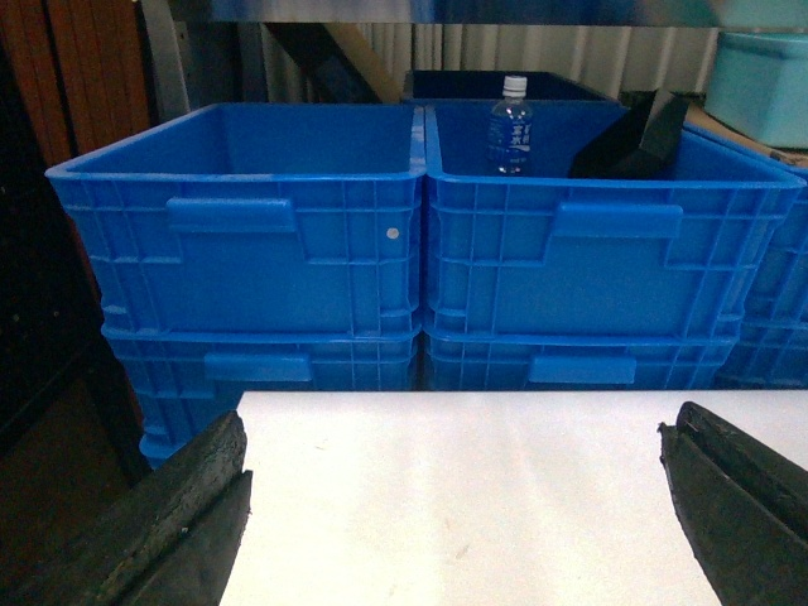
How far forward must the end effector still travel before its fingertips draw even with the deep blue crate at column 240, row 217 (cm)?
Roughly 31.9 cm.
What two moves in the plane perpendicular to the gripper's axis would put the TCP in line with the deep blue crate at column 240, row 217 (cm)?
It's 14.7 cm to the left and 7.3 cm down.
